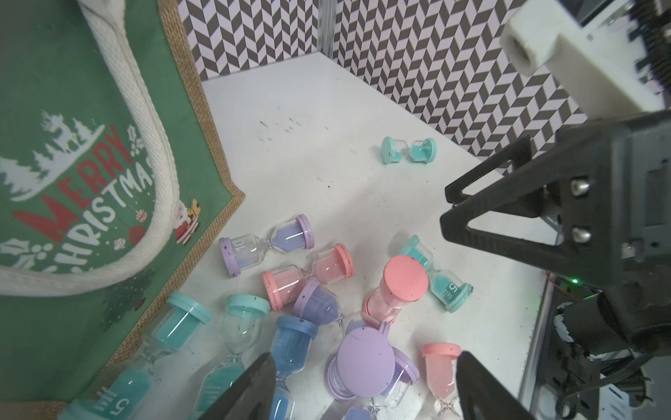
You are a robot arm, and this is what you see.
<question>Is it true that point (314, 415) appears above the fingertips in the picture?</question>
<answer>no</answer>
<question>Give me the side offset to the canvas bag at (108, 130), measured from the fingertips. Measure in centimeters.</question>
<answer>left by 16.0</answer>
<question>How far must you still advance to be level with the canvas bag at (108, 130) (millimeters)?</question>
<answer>103</answer>
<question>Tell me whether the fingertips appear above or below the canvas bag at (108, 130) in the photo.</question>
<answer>below</answer>
